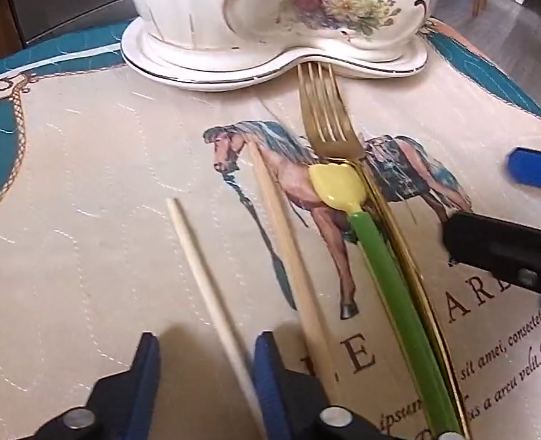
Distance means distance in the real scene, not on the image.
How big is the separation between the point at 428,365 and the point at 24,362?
14.1 centimetres

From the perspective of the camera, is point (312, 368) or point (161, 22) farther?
point (161, 22)

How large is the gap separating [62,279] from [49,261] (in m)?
0.011

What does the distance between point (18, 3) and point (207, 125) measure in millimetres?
362

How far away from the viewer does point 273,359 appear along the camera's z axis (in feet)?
0.328

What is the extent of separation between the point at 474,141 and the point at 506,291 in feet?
0.316

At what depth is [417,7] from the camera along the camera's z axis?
0.546ft

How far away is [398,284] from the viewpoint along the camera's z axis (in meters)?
0.140

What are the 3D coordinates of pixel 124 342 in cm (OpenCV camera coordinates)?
(-4.8, 4.1, 11.8)

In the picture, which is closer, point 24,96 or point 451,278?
point 451,278

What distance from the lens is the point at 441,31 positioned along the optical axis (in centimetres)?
29.2

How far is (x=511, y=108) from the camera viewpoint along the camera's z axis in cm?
23.8

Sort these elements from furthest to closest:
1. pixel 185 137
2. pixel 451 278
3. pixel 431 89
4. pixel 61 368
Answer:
1. pixel 431 89
2. pixel 185 137
3. pixel 451 278
4. pixel 61 368

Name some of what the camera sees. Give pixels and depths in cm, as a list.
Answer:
- horse-print cloth (82,230): 14.0 cm
- gold fork (326,115): 19.6 cm
- yellow-green spoon (386,273): 14.3 cm

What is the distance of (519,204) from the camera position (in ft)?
0.599

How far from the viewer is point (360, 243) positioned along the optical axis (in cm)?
15.3

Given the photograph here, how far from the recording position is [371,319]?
135 millimetres

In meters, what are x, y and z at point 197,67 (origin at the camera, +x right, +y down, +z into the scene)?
(-0.032, -0.074, 0.174)
